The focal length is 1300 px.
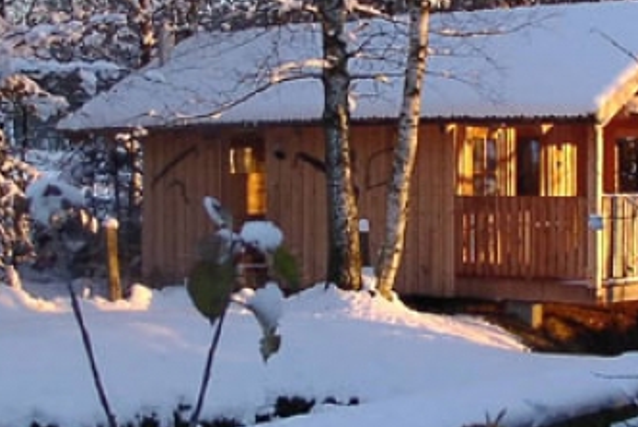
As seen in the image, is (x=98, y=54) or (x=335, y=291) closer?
(x=335, y=291)

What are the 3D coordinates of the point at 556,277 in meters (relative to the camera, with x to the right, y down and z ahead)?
(2.95, 0.80, 16.19)

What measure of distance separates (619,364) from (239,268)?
28.5 ft

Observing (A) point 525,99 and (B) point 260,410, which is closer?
(B) point 260,410

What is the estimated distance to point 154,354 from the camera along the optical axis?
11.7 meters

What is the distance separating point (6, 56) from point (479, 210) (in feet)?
21.3

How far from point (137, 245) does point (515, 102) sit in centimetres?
1081

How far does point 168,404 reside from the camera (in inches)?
430

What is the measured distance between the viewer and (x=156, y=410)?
10817 millimetres

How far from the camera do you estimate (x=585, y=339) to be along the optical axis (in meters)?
16.5

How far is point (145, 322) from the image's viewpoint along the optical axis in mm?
12709

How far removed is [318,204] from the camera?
1849cm

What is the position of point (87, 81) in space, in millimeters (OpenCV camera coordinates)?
(-2146, -1222, 12112)

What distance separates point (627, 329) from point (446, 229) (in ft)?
8.71

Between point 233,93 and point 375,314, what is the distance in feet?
18.5

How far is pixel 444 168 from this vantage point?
1728 centimetres

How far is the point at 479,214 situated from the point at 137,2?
39.1 ft

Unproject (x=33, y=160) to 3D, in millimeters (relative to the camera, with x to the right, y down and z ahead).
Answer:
(-5548, -1036, 25547)

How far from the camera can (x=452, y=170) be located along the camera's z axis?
17.2 m

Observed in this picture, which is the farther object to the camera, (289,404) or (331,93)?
(331,93)

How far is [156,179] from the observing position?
20819 mm

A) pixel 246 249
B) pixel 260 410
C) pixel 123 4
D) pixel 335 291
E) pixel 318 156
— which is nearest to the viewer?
pixel 246 249

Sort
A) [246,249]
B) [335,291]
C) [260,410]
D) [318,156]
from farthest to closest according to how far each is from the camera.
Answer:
[318,156]
[335,291]
[260,410]
[246,249]
